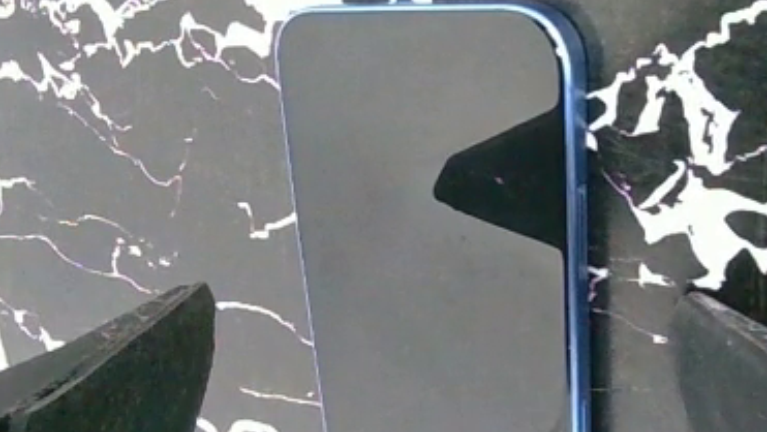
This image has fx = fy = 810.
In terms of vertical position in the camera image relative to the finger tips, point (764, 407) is further down.
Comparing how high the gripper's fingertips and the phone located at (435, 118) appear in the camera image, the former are lower.
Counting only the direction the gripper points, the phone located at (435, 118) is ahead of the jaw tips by 0.04 m.
